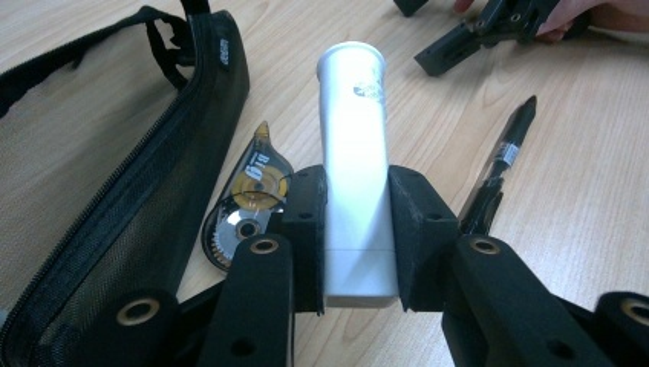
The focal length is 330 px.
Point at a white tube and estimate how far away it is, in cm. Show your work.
Location: (352, 153)
Edge pixels: (325, 175), (386, 173)
Span in pixels = √((386 − 325)² + (175 − 173)²) = 61 px
True span ≈ 2.0 cm
Distance from the camera = focal length × true span / span in pixels = 330 × 2.0 / 61 = 10.8 cm
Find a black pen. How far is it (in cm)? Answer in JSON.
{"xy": [501, 164], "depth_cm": 19.9}
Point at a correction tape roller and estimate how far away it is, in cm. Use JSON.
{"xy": [250, 199], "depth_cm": 17.8}
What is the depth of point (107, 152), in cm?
22.0
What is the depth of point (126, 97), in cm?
24.9
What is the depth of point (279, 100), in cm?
24.4
